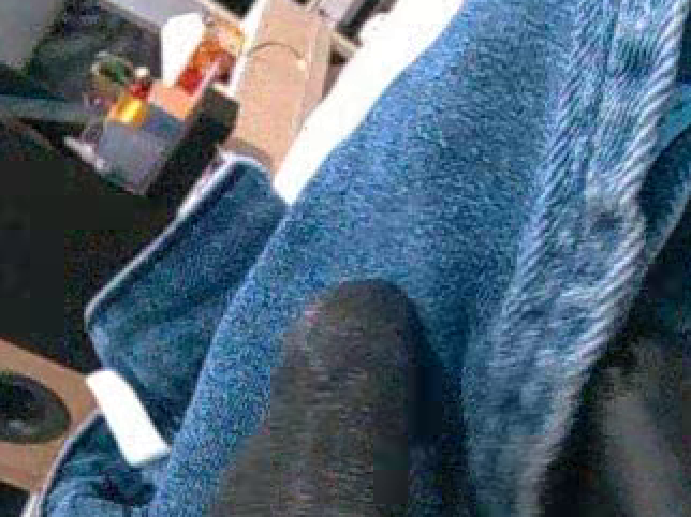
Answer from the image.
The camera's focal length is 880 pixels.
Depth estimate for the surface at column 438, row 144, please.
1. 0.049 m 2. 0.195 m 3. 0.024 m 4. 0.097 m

4. 0.097 m

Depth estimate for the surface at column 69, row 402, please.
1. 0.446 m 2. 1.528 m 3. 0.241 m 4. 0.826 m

4. 0.826 m

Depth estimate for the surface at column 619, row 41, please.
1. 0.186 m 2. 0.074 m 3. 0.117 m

2. 0.074 m

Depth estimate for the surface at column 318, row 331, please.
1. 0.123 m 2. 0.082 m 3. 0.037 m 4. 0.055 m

2. 0.082 m

